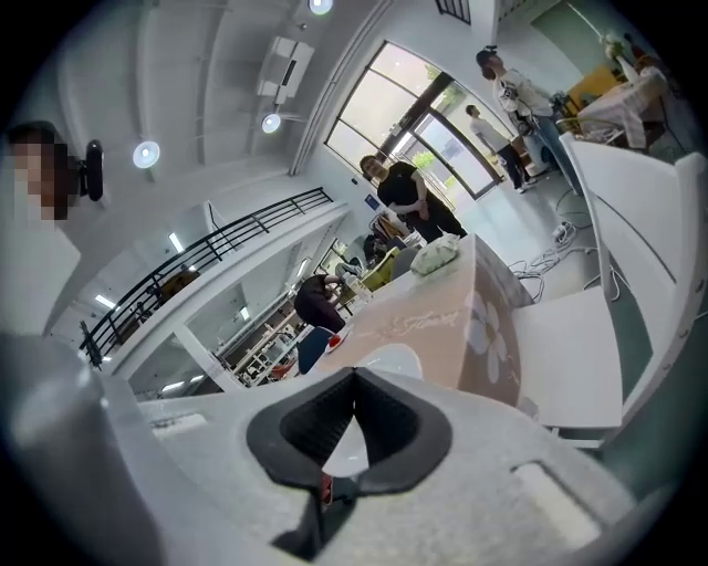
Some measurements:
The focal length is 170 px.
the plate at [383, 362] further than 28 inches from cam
no
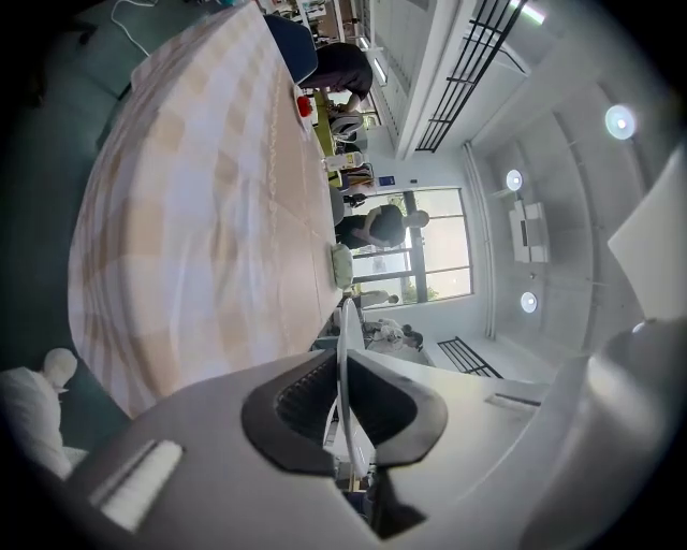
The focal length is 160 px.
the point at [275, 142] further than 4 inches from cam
yes
